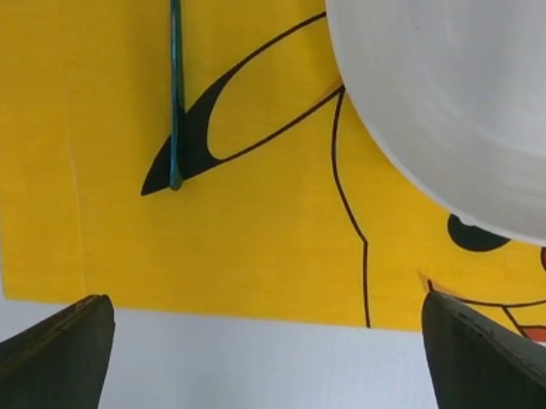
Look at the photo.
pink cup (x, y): Not found
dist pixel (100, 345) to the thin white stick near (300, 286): Not in view
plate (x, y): (508, 68)
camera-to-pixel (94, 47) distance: 233 millimetres
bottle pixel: Not visible
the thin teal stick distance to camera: 226 millimetres
